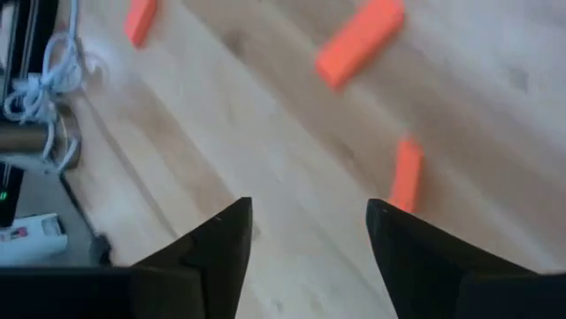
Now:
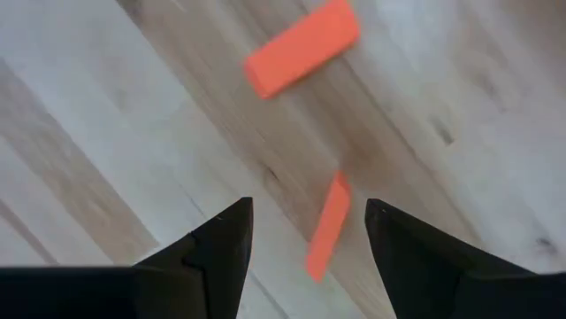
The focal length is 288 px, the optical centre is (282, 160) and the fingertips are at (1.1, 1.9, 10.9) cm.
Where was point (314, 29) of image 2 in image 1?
[364, 19]
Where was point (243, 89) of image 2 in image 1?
[316, 85]
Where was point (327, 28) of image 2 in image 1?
[376, 15]
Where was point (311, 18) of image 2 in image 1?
[360, 10]
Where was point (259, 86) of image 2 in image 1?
[328, 80]
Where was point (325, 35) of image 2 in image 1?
[375, 20]
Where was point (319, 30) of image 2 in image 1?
[369, 18]
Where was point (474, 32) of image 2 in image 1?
out of view
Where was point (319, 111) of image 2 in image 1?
[385, 88]
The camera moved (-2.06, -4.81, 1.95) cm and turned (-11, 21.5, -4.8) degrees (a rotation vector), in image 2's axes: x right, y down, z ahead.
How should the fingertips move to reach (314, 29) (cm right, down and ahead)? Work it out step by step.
Same point in image 1: (364, 19)
Lens distortion: small
Without the rotation = (364, 19) rotated by (11, -21.5, 4.8) degrees = (271, -46)
Parallax in y = -46 - 29 = -75 px
Pixels from centre = -46 - 160 = -206 px
Depth = (focal length × move down - pixels from centre × move ahead) / parallax = (288 × (-4.81) - (-206) × 1.95) / (-75) = (-1385.28 - (-401.7)) / (-75) = -983.58 / (-75) = 13.1 cm
Right of the camera = (x - centre x) × depth / focal length = (314 - 282) × 13.1 / 288 = 1.5 cm
Down from the camera = (y - centre y) × depth / focal length = (29 - 160) × 13.1 / 288 = -6.0 cm
Offset = (right, down, depth) - fingertips = (1.5, -6.0, 13.1) - (1.1, 1.9, 10.9) = (0.4, -7.9, 2.2) cm
Is that point where the fingertips would close? no
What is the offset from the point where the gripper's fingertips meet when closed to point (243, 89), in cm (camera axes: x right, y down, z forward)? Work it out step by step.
Same point in image 1: (316, 85)
Lens distortion: small
Without the rotation = (316, 85) rotated by (11, -21.5, 4.8) degrees = (214, 18)
Parallax in y = 18 - 89 = -71 px
Pixels from centre = 18 - 160 = -142 px
Depth = (focal length × move down - pixels from centre × move ahead) / parallax = (288 × (-4.81) - (-142) × 1.95) / (-71) = (-1385.28 - (-276.9)) / (-71) = -1108.38 / (-71) = 15.6 cm
Right of the camera = (x - centre x) × depth / focal length = (243 - 282) × 15.6 / 288 = -2.1 cm
Down from the camera = (y - centre y) × depth / focal length = (89 - 160) × 15.6 / 288 = -3.8 cm
Offset = (right, down, depth) - fingertips = (-2.1, -3.8, 15.6) - (1.1, 1.9, 10.9) = (-3.2, -5.7, 4.7) cm
Is that point where the fingertips would close? no
